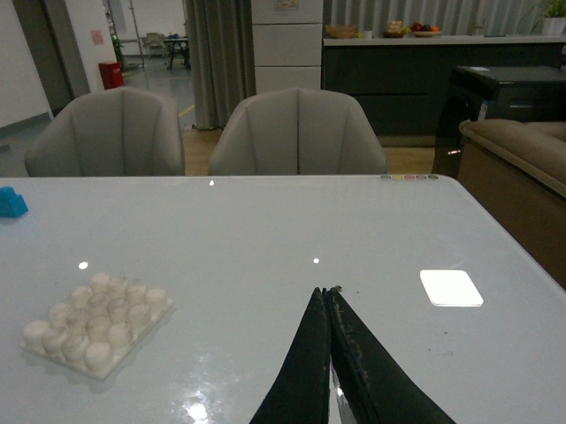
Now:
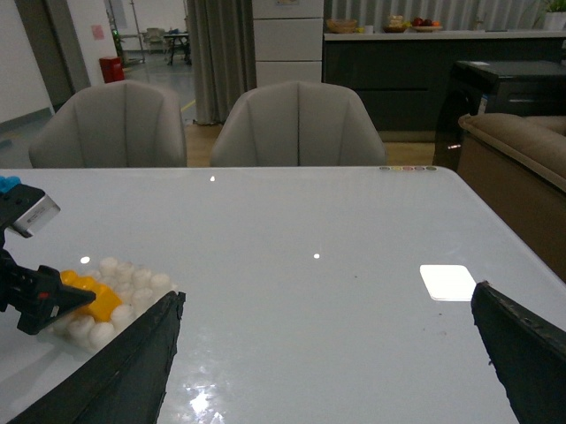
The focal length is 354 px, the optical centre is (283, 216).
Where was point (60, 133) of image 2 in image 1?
[57, 141]
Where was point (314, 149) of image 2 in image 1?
[314, 157]
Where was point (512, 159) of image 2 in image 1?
[513, 166]
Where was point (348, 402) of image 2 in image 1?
out of view
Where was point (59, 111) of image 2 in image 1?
[57, 118]
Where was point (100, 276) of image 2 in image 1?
[92, 292]
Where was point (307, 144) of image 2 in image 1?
[307, 151]
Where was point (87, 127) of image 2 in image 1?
[84, 134]
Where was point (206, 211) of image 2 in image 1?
[204, 222]
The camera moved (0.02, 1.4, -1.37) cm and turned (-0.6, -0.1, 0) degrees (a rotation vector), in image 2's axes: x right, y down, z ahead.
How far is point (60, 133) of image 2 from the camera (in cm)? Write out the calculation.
Match in image 1: (57, 141)
Lens distortion: small
Corrected for the turn = (57, 141) rotated by (0.6, 0.1, 0) degrees = (57, 137)
Disparity in y = 137 - 133 = 4 px, too small to triangulate
Estimated depth ~ 100.5 cm
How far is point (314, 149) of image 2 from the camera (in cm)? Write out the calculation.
Match in image 1: (314, 157)
Lens distortion: small
Corrected for the turn = (314, 157) rotated by (0.6, 0.1, 0) degrees = (315, 153)
Disparity in y = 153 - 149 = 4 px, too small to triangulate
Estimated depth ~ 100.4 cm
